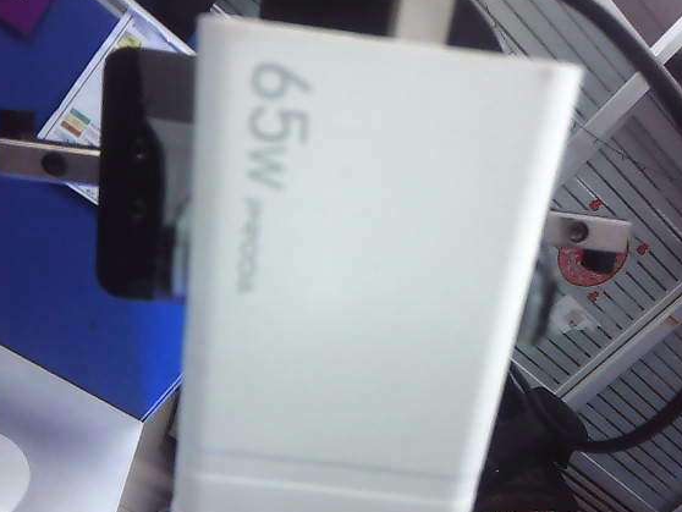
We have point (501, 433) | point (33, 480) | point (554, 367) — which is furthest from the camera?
point (554, 367)

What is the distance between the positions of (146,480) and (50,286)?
3.949 ft

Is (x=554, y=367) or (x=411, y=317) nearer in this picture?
(x=411, y=317)

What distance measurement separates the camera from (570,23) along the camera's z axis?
1.590 meters

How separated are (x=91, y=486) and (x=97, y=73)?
0.458 meters

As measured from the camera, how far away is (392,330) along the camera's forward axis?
64 millimetres

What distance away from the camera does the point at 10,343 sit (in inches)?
27.89

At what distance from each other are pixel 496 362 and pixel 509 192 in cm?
2.1

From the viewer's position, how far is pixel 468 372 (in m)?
0.067

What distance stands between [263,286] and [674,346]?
249.2 centimetres

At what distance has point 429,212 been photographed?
60mm

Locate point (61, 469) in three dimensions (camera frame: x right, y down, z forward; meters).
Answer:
(-0.315, 0.241, 0.619)

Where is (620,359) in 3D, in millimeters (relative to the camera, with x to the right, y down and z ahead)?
(1075, 401, 2156)

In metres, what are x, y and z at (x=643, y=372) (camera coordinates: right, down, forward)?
(1.186, 0.457, 2.197)

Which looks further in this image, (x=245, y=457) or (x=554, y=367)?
(x=554, y=367)

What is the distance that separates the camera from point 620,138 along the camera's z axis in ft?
5.769

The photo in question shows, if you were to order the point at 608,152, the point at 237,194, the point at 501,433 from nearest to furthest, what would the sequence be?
the point at 237,194 → the point at 501,433 → the point at 608,152

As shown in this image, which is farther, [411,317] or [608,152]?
[608,152]

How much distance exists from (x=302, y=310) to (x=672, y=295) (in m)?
2.320

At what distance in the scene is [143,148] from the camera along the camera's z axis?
0.118 meters

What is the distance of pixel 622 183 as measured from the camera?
1.824 metres

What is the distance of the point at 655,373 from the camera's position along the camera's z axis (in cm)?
220.9

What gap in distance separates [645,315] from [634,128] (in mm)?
725
